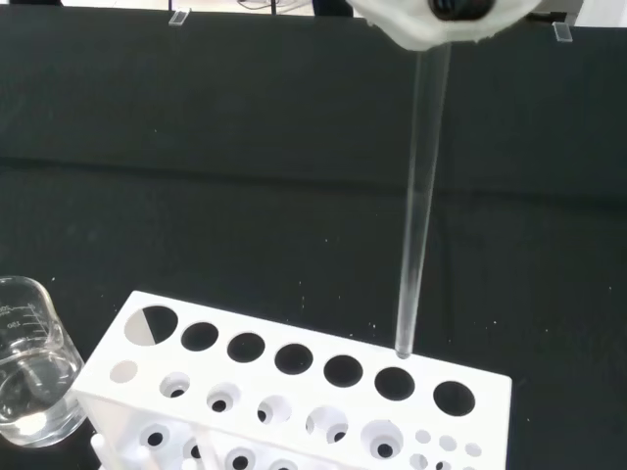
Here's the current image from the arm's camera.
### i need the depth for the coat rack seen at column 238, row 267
No coat rack in view

